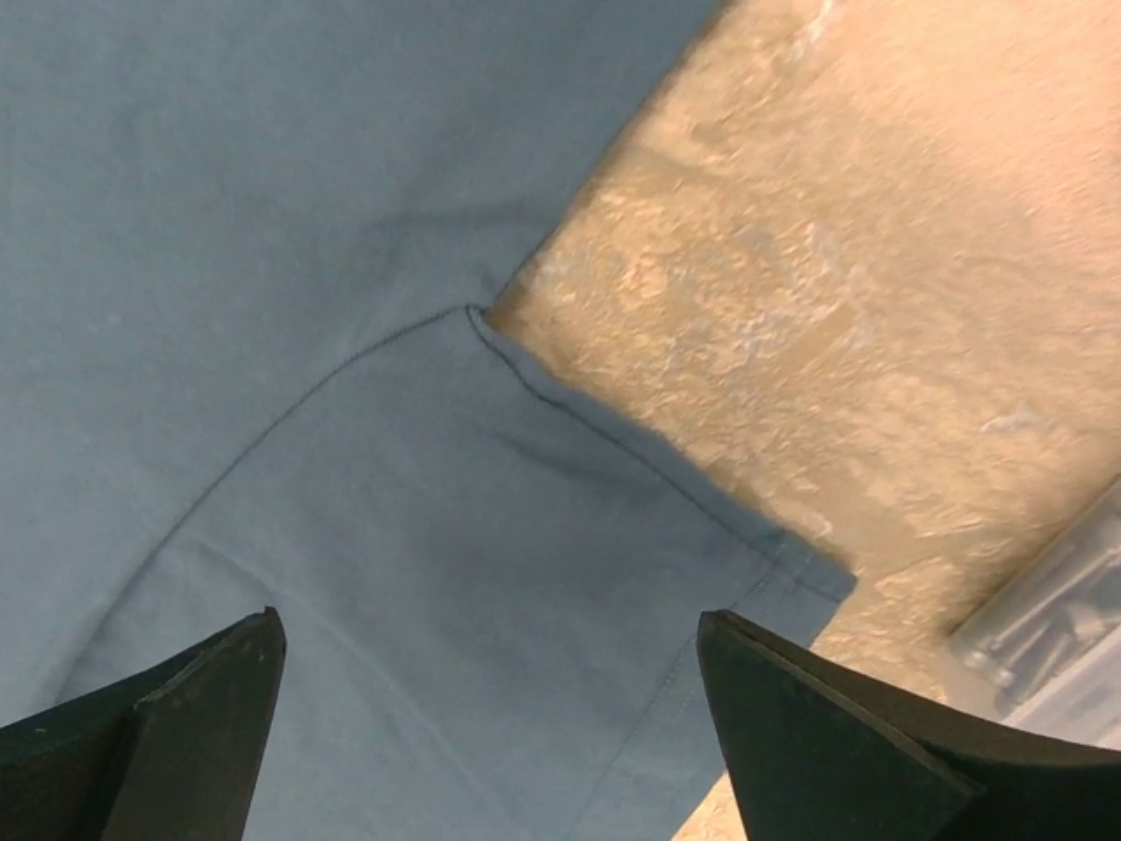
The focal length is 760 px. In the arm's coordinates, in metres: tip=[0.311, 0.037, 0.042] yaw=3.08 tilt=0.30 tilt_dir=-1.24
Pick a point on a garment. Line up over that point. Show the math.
Garment: at (146, 407)
Spot straight below the gripper: (507, 524)
Gap right in the image ~ -0.083 m
Gap up in the image ~ 0.026 m
Image right, in the arm's axes = (cos(yaw), sin(yaw)) = (cos(3.08), sin(3.08)) = (-0.998, 0.062)
Image up, in the arm's axes = (-sin(yaw), cos(yaw)) = (-0.062, -0.998)
Move = gap right * image right + gap up * image up = -0.083 * (-0.998, 0.062) + 0.026 * (-0.062, -0.998) = (0.081, -0.031) m
New position = tip + move = (0.311, 0.037) + (0.081, -0.031) = (0.392, 0.006) m
Distance to move = sqrt(0.081**2 + (-0.031)**2) = 0.087 m
Lined up to begin with (within 0.02 m)? 0.087 >= 0.02, so no
